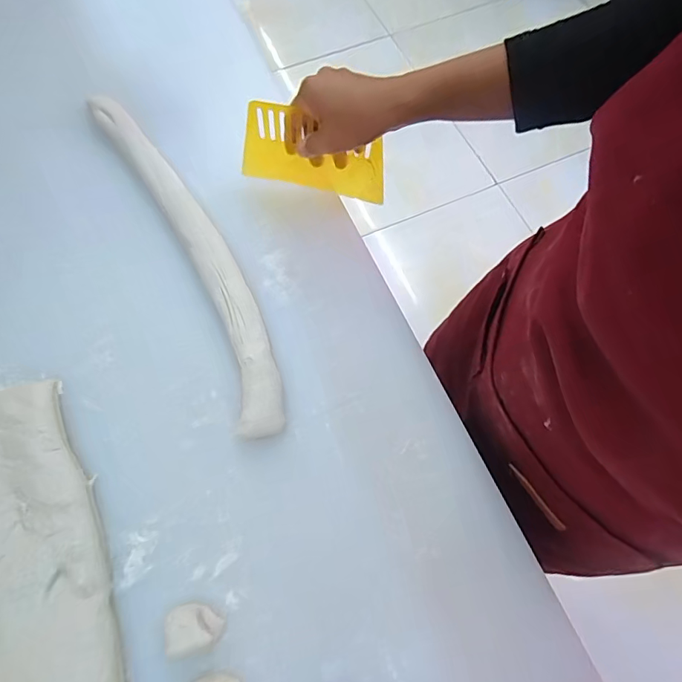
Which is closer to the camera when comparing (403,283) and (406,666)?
(406,666)

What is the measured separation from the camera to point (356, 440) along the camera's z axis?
41.4 cm

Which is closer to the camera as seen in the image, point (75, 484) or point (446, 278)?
point (75, 484)

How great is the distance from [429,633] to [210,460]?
0.743ft

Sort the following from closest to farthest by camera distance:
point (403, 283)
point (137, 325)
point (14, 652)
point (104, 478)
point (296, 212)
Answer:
1. point (14, 652)
2. point (104, 478)
3. point (137, 325)
4. point (296, 212)
5. point (403, 283)

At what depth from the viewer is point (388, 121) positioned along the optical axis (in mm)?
400

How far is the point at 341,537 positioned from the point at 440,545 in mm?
83

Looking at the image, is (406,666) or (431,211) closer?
(406,666)

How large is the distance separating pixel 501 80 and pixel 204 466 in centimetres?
40.9

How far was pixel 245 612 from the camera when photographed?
36.8 centimetres

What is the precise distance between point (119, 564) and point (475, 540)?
0.296 m

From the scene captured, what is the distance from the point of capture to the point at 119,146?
521 mm

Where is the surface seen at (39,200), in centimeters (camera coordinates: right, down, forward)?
(-33.0, -15.3, 50.8)

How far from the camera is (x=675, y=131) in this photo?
171 millimetres

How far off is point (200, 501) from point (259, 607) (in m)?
0.097

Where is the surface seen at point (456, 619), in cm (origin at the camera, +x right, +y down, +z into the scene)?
(9.1, 21.9, 36.3)

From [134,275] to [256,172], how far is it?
0.545 ft

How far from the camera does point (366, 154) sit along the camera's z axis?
45.1cm

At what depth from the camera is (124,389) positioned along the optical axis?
43.0cm

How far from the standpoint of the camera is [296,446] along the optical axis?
41.0 centimetres

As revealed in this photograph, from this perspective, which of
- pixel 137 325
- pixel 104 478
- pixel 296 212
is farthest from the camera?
pixel 296 212

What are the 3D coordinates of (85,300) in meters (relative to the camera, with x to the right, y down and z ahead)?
(-0.255, -0.040, 0.462)

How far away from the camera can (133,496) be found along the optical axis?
0.401 meters
